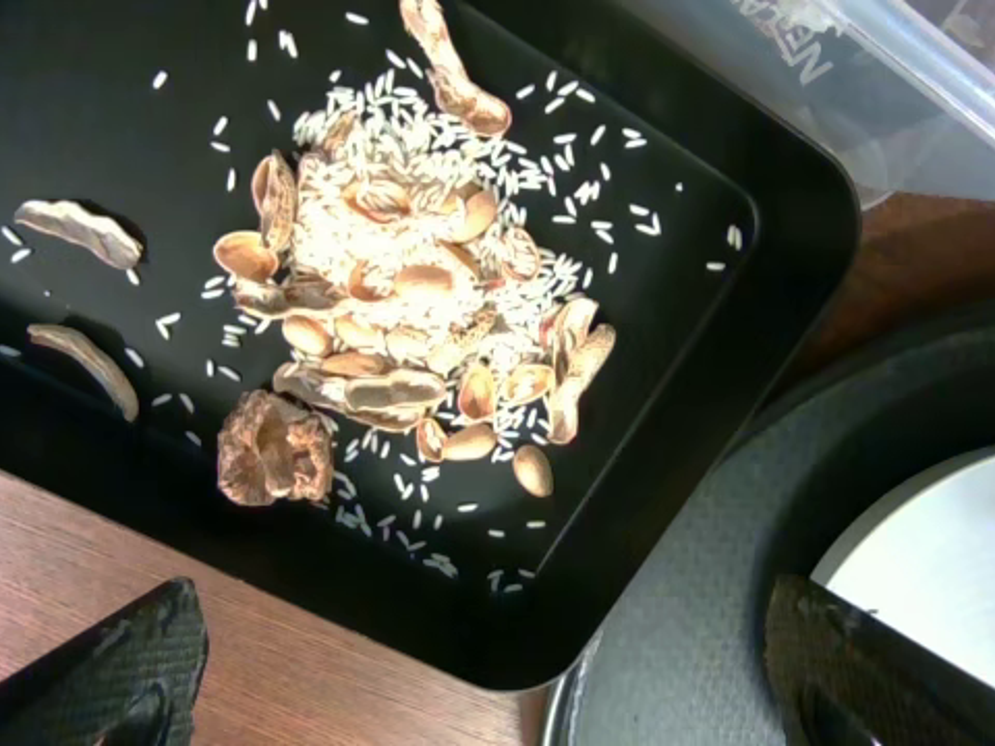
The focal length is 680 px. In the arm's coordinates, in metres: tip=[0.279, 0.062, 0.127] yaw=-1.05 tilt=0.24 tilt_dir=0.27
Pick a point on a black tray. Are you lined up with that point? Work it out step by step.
Black tray: at (21, 115)
Going straight down, the gripper lands at: (463, 388)
Error right in the image: about -0.130 m
Error up in the image: about 0.084 m
Image right, in the arm's axes = (cos(yaw), sin(yaw)) = (cos(-1.05), sin(-1.05)) = (0.498, -0.867)
Image up, in the arm's axes = (-sin(yaw), cos(yaw)) = (0.867, 0.498)
Move = error right * image right + error up * image up = -0.130 * (0.498, -0.867) + 0.084 * (0.867, 0.498) = (0.008, 0.155) m
Goal = tip + move = (0.279, 0.062) + (0.008, 0.155) = (0.287, 0.217) m
Length of the move = sqrt(0.008^2 + 0.155^2) = 0.155 m
Lined up (within 0.02 m)? 0.155 >= 0.02, so no
